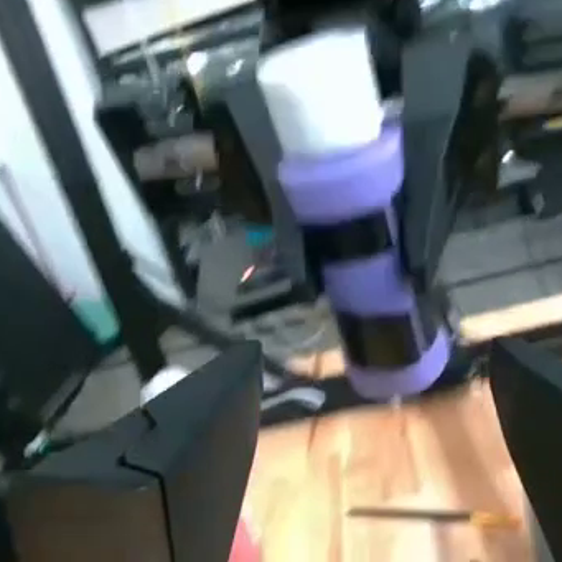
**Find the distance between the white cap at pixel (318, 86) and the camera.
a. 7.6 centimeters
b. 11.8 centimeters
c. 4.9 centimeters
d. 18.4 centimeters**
b

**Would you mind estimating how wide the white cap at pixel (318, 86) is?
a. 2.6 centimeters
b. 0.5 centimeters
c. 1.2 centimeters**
a

